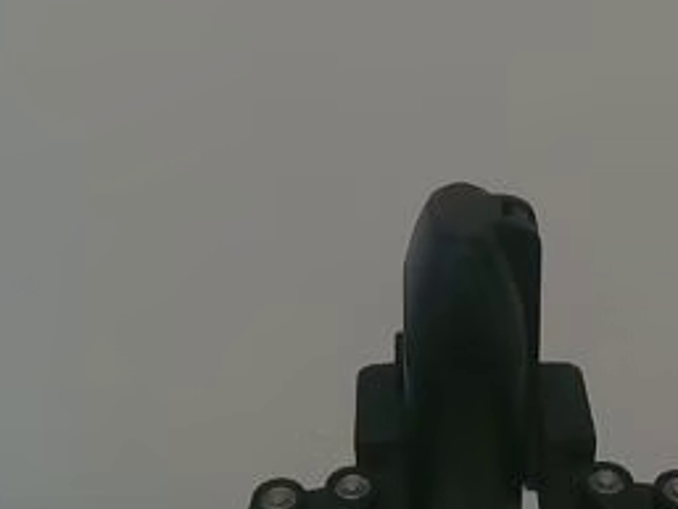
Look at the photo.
[request] The surface at (180, 465) is how far from the camera?
[A] 367 millimeters [B] 90 millimeters [C] 182 millimeters [D] 740 millimeters
[reply] [D] 740 millimeters
[request] What's the camera depth reading for the surface at (433, 93)?
[A] 314 millimeters [B] 539 millimeters
[reply] [B] 539 millimeters
[request] Check if the surface at (40, 112) is closer to camera than the surface at (523, 75).
[A] No [B] Yes
[reply] [A] No
[request] Next: the surface at (394, 383) or the surface at (64, 349), which is closer to the camera?
[A] the surface at (394, 383) [B] the surface at (64, 349)
[reply] [A] the surface at (394, 383)
[request] At what distance from the camera does the surface at (568, 396) appear?
[A] 162 millimeters [B] 472 millimeters [C] 276 millimeters [D] 806 millimeters
[reply] [A] 162 millimeters
